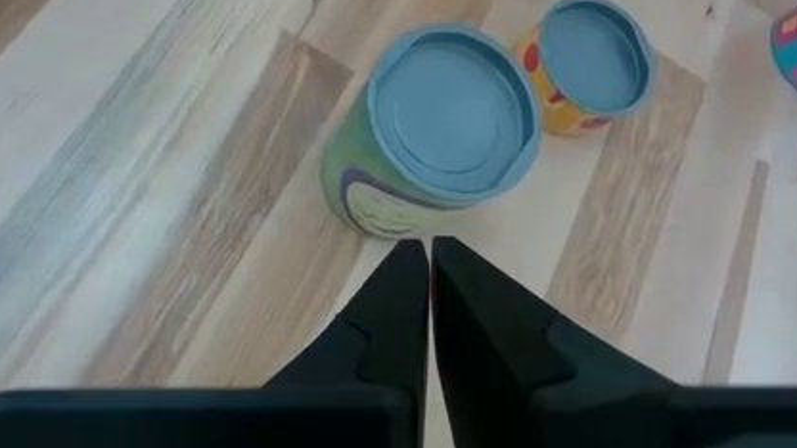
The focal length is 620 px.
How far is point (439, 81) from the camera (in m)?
0.23
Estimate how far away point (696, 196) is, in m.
0.34
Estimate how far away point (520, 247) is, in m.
0.30
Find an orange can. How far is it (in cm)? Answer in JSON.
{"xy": [583, 54], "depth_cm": 30.9}
